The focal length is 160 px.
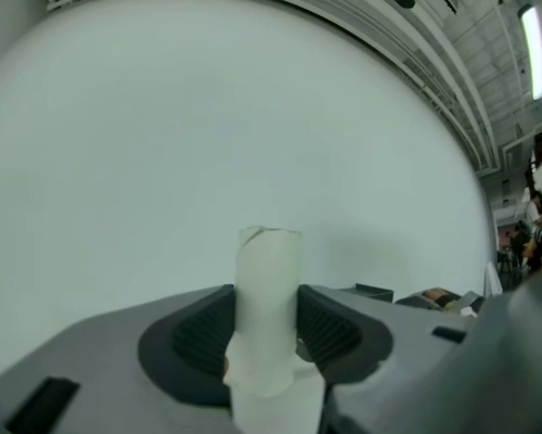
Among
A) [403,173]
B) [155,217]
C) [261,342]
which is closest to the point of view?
[261,342]

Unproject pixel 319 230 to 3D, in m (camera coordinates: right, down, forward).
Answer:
(0.090, 0.026, 0.298)

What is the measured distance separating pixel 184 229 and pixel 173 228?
1.7 cm

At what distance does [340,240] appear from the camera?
0.311 m

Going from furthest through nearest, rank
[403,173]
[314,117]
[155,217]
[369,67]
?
[369,67], [403,173], [314,117], [155,217]

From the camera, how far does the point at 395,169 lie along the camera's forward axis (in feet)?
1.379

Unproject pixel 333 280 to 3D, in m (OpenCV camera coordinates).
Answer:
(0.118, 0.122, 0.293)

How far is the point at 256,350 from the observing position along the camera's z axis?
0.103 metres

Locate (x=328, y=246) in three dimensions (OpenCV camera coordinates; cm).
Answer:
(11.0, 5.7, 30.0)

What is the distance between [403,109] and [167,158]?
1.028 m

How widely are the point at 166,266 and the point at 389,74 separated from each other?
1528mm

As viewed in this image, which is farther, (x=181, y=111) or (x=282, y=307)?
(x=181, y=111)

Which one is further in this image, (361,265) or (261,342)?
(361,265)

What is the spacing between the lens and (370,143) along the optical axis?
39.9cm

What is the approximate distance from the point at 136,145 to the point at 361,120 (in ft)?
1.878

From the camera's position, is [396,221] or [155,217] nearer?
[155,217]

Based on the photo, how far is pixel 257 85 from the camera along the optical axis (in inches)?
12.48

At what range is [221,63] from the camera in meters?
0.301

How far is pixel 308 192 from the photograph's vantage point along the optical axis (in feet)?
0.994

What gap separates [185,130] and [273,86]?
0.806ft

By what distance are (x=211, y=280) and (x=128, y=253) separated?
13.5 centimetres

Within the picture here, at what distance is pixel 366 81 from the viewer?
0.514m

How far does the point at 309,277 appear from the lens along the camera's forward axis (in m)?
0.279
